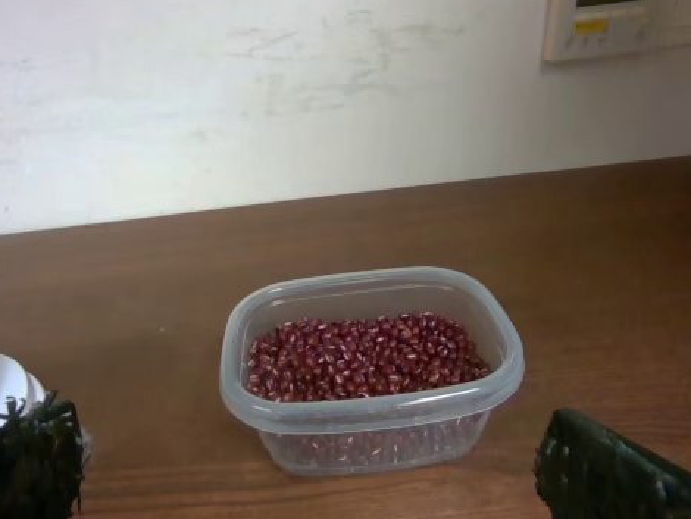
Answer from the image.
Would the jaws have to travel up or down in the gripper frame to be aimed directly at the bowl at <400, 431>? down
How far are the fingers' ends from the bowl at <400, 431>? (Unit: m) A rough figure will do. 0.16
